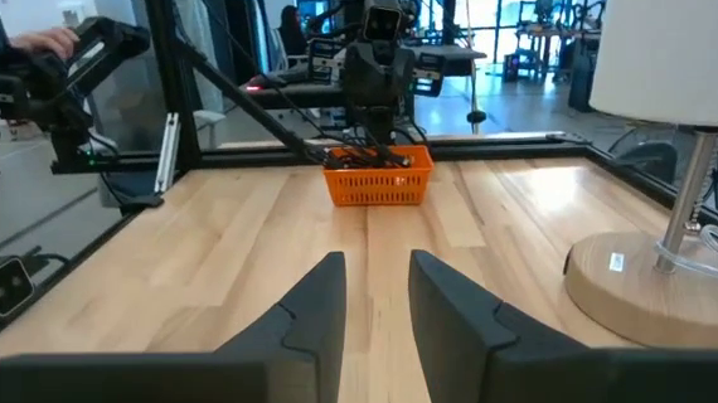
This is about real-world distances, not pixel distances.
1. How far from the spot at (247, 15) is the spot at (610, 203)? Tell me briefly.
It comes to 4.801 meters.
2. How far from the spot at (331, 241) is the spot at (6, 243)? Tell me briefly.
It comes to 2.907 meters.
3. How far from the spot at (407, 253) is the spot at (632, 194)? Tell me briefly.
It comes to 0.363 meters.
4. How much distance separates the camera from the spot at (407, 253)? Tell me briefly.
Roughly 0.457 meters.
5. How far does the camera sit from the spot at (645, 9)? Tell me briefly.
Roughly 0.267 meters.
